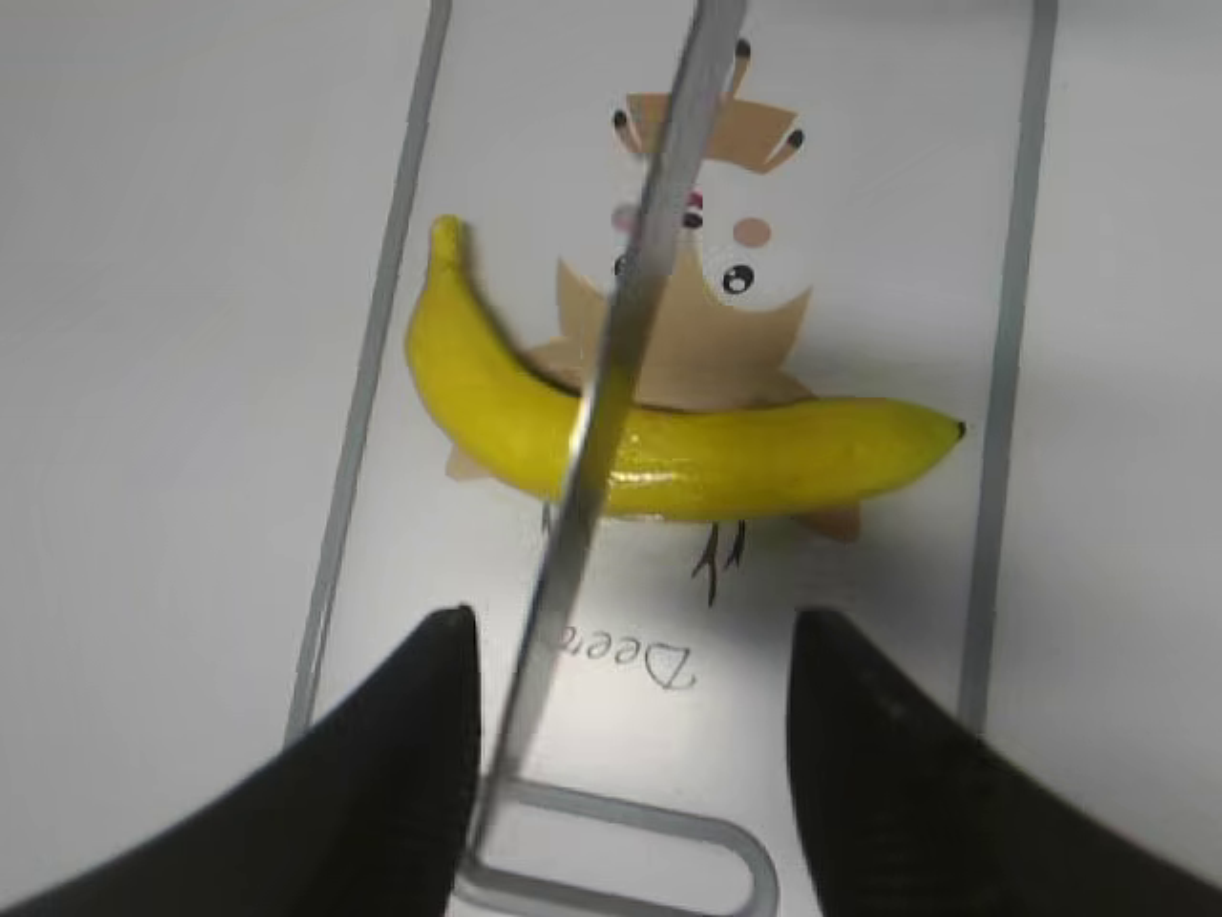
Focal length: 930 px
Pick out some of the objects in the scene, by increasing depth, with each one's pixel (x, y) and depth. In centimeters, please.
- yellow banana: [808, 455], 27.6 cm
- white cutting board: [892, 211], 32.1 cm

